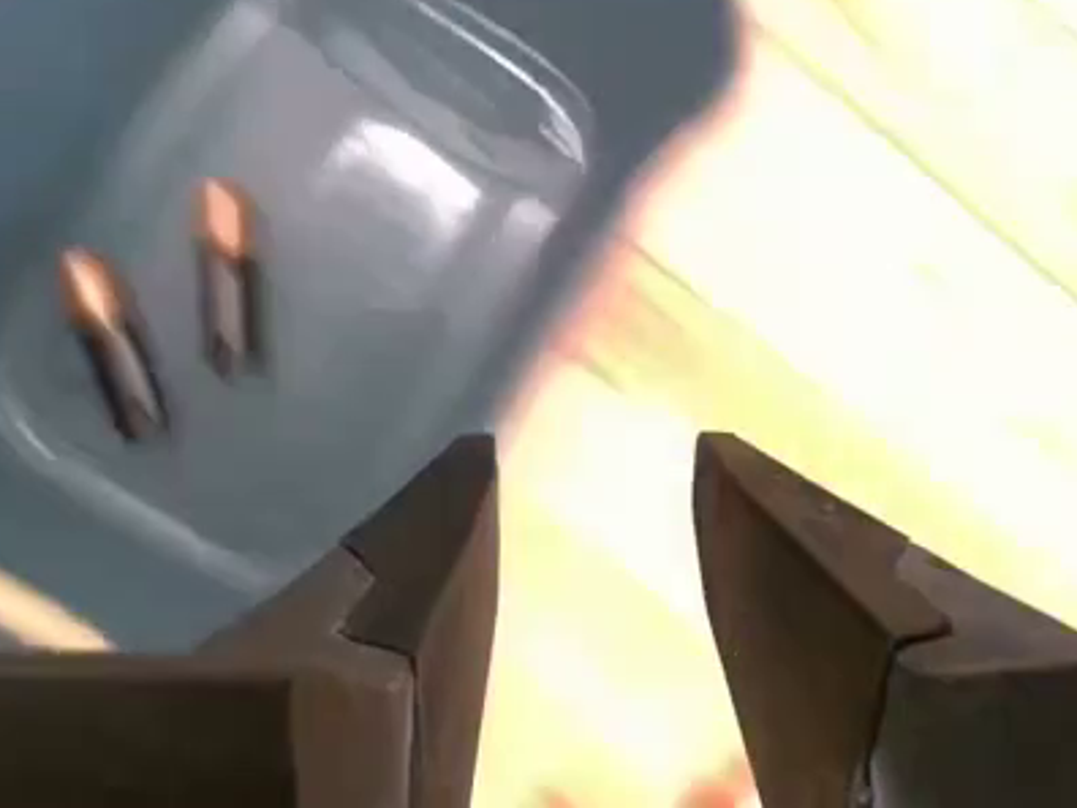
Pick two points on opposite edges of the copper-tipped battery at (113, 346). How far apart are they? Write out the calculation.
Physical size ≈ 5.4 cm
Edges: (75, 251), (150, 438)
Apparent size = √((150 - 75)² + (438 - 251)²) = 201 px
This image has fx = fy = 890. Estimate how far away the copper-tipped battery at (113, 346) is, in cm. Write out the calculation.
Depth = focal length · physical size / apparent size = 890 · 5.4 / 201 = 23.9 cm
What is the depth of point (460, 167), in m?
0.263
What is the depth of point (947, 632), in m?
0.060
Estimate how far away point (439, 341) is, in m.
0.260
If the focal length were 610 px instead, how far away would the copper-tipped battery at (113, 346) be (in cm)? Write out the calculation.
Depth = focal length · physical size / apparent size = 610 · 5.4 / 201 = 16.4 cm
